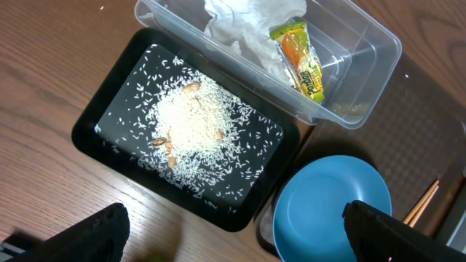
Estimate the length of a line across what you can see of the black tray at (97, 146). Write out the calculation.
Physical size ~ 29.8 cm
Opposite edges: (105, 79), (275, 183)
Size in pixels = sqrt((275 - 105)**2 + (183 - 79)**2) = 199 px
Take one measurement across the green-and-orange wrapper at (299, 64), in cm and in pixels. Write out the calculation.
Physical size ~ 4.9 cm
Opposite edges: (286, 69), (317, 58)
Size in pixels = sqrt((317 - 286)**2 + (69 - 58)**2) = 33 px
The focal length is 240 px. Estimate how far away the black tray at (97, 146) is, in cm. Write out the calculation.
Distance from the camera = focal length * physical size / size in pixels = 240 * 29.8 / 199 = 35.9 cm
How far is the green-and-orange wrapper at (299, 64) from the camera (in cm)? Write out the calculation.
Distance from the camera = focal length * physical size / size in pixels = 240 * 4.9 / 33 = 35.6 cm
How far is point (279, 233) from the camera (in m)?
0.39
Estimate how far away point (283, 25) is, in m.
0.33
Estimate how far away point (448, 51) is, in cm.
43.5
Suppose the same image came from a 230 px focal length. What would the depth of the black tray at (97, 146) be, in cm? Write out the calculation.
Distance from the camera = focal length * physical size / size in pixels = 230 * 29.8 / 199 = 34.4 cm
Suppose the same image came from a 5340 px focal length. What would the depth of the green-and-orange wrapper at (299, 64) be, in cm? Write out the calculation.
Distance from the camera = focal length * physical size / size in pixels = 5340 * 4.9 / 33 = 792.9 cm
